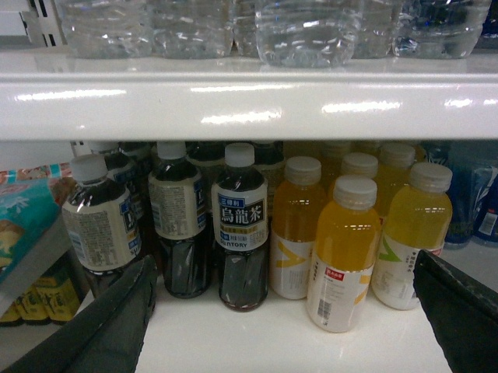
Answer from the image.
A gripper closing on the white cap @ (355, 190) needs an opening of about four centimetres.
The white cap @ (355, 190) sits twenty-nine centimetres from the camera.
